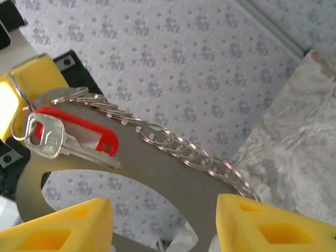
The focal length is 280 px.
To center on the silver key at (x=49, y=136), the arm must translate left.
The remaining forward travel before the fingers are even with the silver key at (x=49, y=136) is 5 cm.
